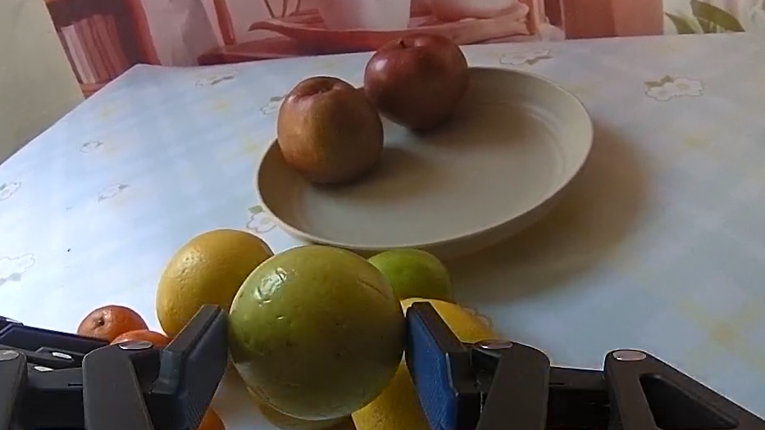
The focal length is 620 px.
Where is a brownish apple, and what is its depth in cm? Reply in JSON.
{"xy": [328, 124], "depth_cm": 35.2}
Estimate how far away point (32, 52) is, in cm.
105.9
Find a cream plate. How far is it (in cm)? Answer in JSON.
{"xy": [451, 190], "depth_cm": 33.3}
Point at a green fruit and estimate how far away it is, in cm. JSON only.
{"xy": [314, 335], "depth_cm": 12.8}
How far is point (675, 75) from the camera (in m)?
0.39
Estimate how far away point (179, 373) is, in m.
0.10
